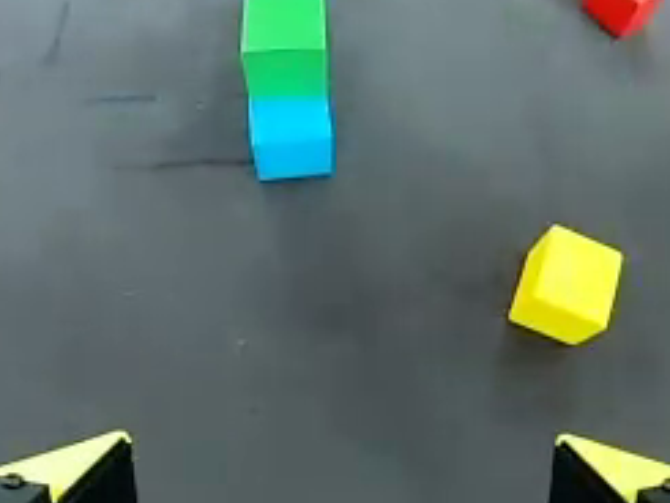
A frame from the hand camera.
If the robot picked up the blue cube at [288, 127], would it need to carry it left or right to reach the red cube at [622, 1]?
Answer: Right
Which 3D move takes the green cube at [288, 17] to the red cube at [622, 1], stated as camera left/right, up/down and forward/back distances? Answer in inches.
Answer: 6.5 in to the right / 1.7 in up / 2.4 in forward
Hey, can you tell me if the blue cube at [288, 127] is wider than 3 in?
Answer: No
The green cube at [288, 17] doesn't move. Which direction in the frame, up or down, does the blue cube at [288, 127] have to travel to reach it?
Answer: Up
